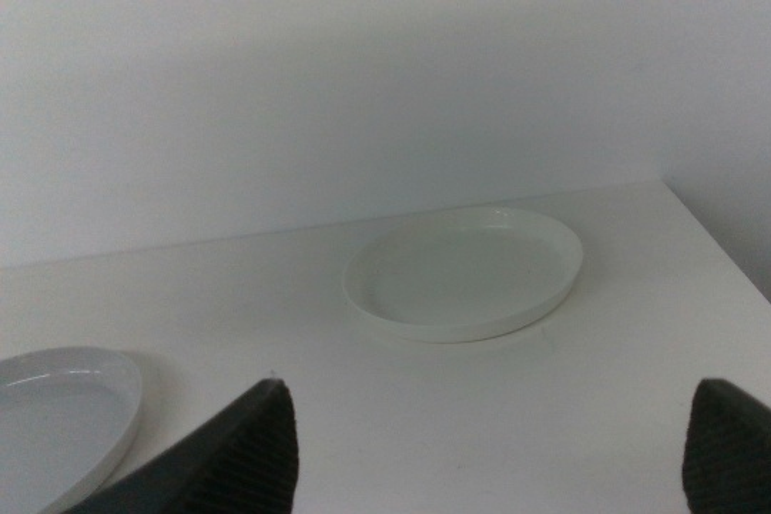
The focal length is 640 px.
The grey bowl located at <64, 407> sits 388 millimeters from the gripper's fingertips.
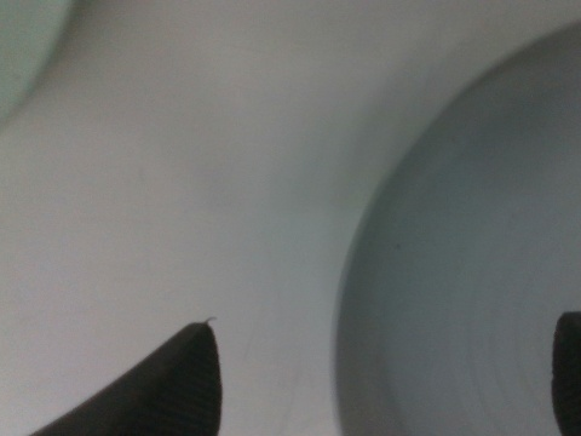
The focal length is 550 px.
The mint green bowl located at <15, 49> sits 127 millimeters from the gripper's fingertips.
